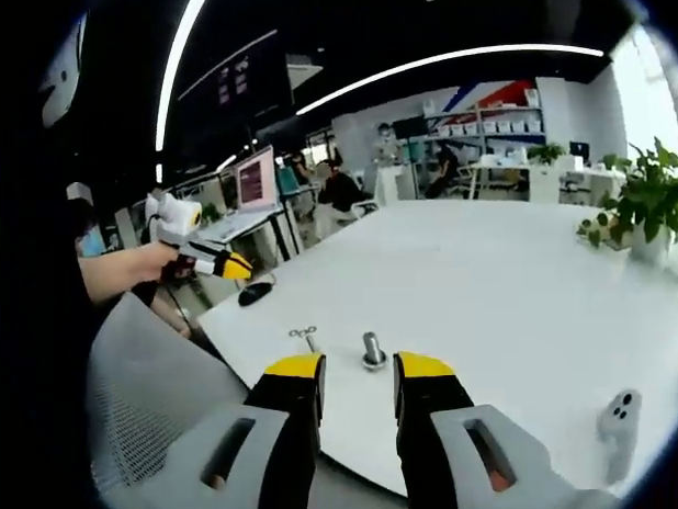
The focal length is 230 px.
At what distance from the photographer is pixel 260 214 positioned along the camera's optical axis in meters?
0.861

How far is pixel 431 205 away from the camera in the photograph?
3.605 ft

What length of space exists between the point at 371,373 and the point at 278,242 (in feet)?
2.917

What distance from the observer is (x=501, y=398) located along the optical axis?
7.82 inches

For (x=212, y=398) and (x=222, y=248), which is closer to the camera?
(x=212, y=398)

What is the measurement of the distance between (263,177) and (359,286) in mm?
599

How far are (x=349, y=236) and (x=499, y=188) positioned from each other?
14.955 feet

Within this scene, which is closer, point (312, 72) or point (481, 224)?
point (481, 224)

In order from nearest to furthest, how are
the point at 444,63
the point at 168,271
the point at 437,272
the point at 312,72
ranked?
the point at 168,271, the point at 437,272, the point at 312,72, the point at 444,63

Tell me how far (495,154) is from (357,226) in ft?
16.435

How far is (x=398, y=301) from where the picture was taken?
0.471 m

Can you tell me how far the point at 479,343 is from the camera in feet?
0.981

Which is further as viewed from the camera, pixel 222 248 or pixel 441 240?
pixel 441 240

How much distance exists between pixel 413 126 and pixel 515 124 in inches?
99.16

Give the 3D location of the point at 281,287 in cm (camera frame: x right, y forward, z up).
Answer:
(-16.8, 65.6, -9.7)

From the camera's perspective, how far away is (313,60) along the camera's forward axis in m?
2.543

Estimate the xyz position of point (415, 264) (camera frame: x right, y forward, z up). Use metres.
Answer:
(0.203, 0.594, -0.028)

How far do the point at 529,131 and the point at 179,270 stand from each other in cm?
582.0

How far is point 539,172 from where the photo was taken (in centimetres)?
185.4

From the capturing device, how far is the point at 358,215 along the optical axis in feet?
8.475

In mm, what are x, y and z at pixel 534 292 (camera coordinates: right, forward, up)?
(399, 344, -81)

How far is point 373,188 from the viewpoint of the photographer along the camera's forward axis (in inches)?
101.35

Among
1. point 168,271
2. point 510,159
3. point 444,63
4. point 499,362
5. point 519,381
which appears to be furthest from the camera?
point 444,63
